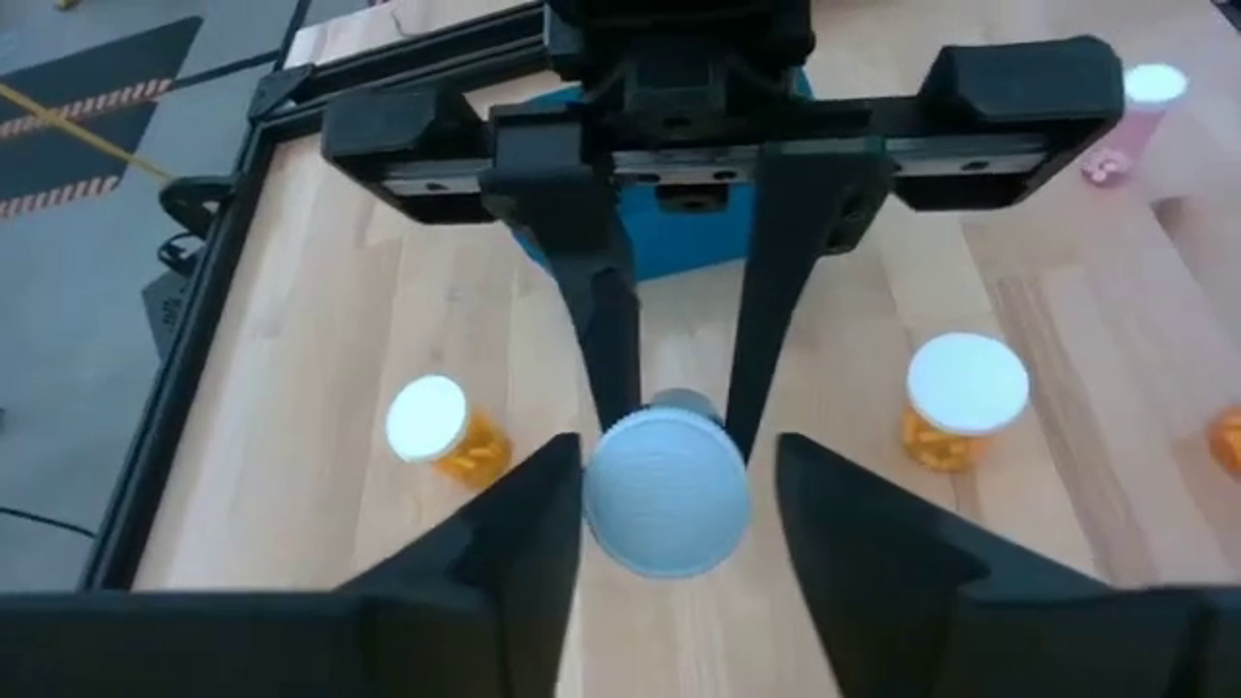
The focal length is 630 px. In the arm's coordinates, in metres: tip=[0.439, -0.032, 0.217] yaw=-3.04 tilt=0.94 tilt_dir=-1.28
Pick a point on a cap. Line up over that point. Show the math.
Cap: pixel (666, 499)
Spot straight below the gripper: (683, 464)
Offset right in the picture ≈ -0.003 m
Offset up in the picture ≈ -0.007 m
Picture right, in the arm's axes = (cos(yaw), sin(yaw)) = (cos(-3.04), sin(-3.04)) = (-0.995, -0.101)
Picture up, in the arm's axes = (-sin(yaw), cos(yaw)) = (0.101, -0.995)
Move = offset right · picture right + offset up · picture up = -0.003 · (-0.995, -0.101) + (-0.007) · (0.101, -0.995) = (0.002, 0.007) m
Target = tip + move = (0.439, -0.032) + (0.002, 0.007) = (0.441, -0.025) m
Distance to move = √(0.002² + 0.007²) = 0.007 m
Lined up to begin with (within 0.02 m)? 0.007 < 0.02, so yes
